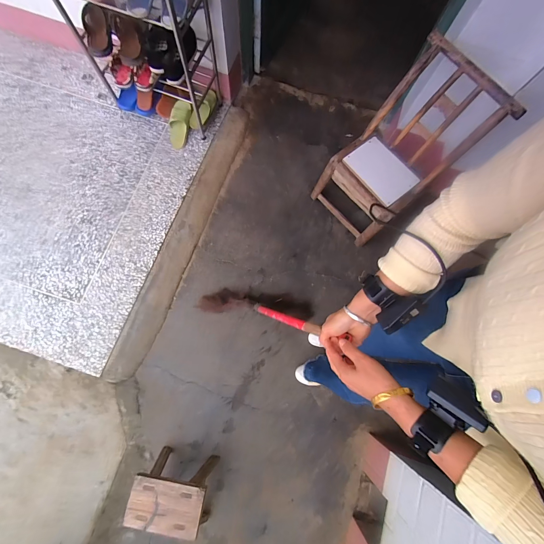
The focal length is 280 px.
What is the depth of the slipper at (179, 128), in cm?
136.0
